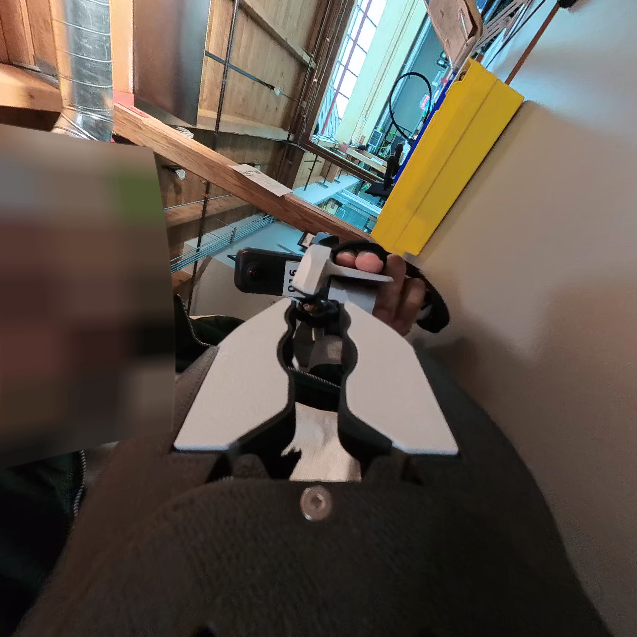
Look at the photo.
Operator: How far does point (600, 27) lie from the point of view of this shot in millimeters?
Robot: 282 millimeters
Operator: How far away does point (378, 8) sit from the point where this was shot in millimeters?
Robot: 4841 millimeters
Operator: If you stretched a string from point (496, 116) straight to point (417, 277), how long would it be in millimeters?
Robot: 371 millimeters
